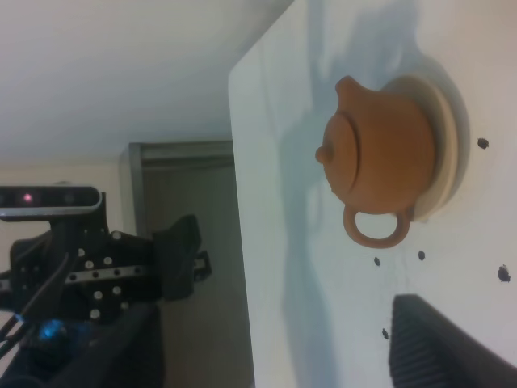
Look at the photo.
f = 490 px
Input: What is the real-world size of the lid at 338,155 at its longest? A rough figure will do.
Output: 58 millimetres
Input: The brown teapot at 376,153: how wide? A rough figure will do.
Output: 79 millimetres
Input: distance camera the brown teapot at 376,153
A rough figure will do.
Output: 322 millimetres
